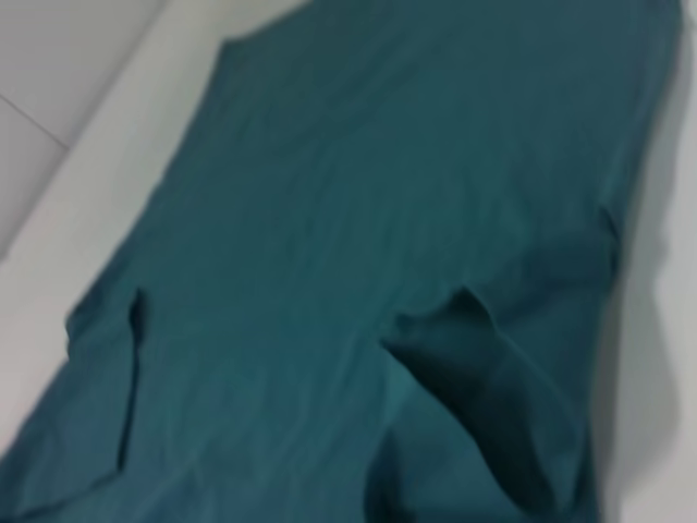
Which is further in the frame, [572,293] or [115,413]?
[115,413]

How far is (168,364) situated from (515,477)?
298 mm

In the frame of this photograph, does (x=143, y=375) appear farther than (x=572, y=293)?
Yes

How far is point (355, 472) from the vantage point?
1.076 ft

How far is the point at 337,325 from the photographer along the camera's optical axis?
399 mm

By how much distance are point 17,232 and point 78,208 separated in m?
0.195

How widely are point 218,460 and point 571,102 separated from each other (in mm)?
294

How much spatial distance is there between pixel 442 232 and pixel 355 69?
256 millimetres

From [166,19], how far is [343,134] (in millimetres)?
761

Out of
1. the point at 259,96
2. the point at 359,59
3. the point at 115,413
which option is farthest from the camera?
the point at 259,96

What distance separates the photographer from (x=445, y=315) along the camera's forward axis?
34.5cm

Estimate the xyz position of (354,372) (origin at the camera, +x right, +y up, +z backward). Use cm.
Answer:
(0.0, -6.0, -36.7)

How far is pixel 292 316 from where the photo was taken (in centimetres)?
43.3

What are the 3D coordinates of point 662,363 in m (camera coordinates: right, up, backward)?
(0.125, -0.040, -0.271)

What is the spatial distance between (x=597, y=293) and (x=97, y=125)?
912 mm

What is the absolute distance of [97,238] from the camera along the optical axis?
2.442ft

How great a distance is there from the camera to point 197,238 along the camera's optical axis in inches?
22.98

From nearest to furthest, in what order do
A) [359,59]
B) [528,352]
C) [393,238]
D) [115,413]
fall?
[528,352] < [393,238] < [115,413] < [359,59]

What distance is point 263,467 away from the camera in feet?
1.208

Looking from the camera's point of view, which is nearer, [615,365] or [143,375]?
[615,365]

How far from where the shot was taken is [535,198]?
0.356 m

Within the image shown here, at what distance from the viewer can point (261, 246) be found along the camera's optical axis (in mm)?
507

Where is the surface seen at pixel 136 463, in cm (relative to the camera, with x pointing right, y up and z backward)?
(-14.5, -13.3, -44.2)
